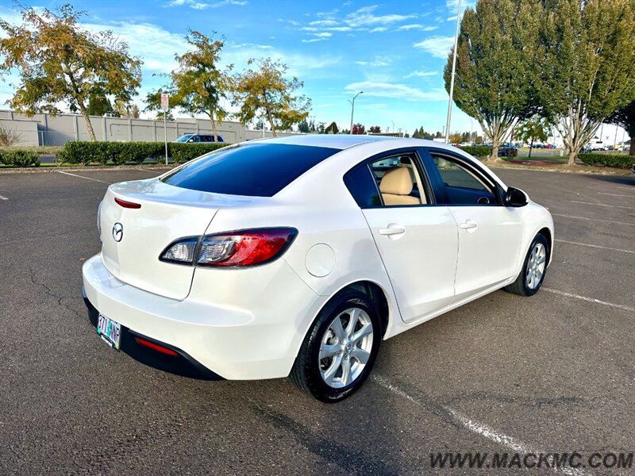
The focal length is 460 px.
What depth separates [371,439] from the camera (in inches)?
97.1

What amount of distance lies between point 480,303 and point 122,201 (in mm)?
3486

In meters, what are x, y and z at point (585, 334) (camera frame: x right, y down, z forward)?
(2.29, 0.83, 3.92)

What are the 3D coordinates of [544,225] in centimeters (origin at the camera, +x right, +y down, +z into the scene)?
(231, -13, 467)

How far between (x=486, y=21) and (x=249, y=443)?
131 feet

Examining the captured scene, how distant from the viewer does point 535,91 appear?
110 ft

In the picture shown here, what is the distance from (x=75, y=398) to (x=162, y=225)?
1.27 metres

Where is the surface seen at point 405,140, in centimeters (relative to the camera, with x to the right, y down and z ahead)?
(66, -73, 345)

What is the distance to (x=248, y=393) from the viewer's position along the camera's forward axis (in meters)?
2.89

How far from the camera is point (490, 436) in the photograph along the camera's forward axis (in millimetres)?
2516

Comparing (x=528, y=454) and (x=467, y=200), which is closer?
(x=528, y=454)

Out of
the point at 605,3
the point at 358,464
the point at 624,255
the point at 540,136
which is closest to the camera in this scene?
the point at 358,464

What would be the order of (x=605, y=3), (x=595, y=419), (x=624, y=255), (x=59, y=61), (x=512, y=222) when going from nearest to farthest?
(x=595, y=419) → (x=512, y=222) → (x=624, y=255) → (x=59, y=61) → (x=605, y=3)

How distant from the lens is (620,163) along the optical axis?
99.3ft

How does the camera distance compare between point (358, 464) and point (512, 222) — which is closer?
point (358, 464)

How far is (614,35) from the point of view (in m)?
27.8

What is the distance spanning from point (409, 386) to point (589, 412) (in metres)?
1.07

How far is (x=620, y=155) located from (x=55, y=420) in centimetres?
3667

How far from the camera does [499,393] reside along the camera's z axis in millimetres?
2967

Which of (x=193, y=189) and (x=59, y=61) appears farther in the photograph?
(x=59, y=61)

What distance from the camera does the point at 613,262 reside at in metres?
6.41

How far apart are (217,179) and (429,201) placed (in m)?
1.53

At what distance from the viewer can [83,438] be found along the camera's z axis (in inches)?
94.6
